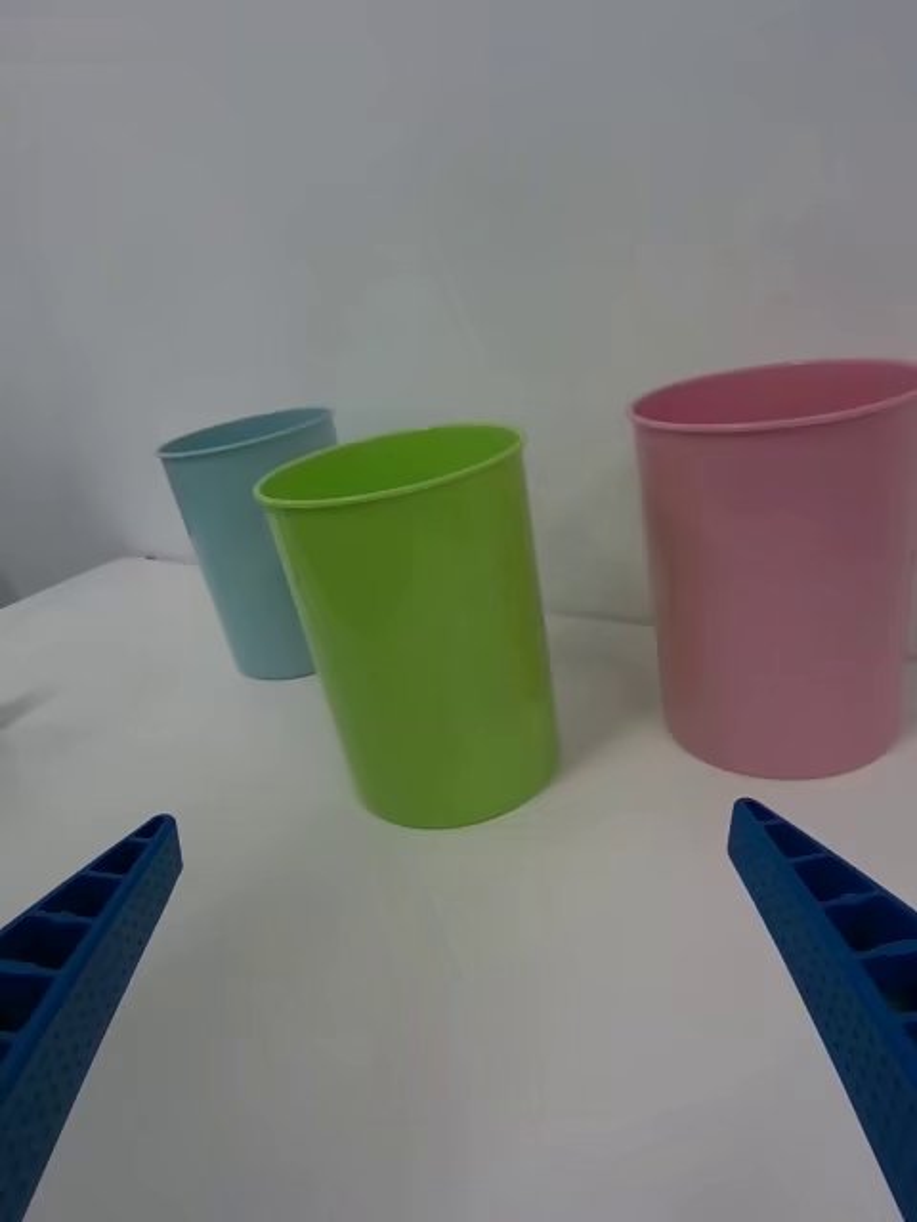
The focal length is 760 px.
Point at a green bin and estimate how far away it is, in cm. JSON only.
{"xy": [426, 623], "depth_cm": 40.4}
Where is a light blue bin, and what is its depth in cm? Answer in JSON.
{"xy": [249, 541], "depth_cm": 62.5}
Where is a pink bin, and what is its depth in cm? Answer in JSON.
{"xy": [784, 564], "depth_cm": 37.1}
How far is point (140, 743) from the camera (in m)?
0.634
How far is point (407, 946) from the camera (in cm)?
39.6
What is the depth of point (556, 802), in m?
0.473
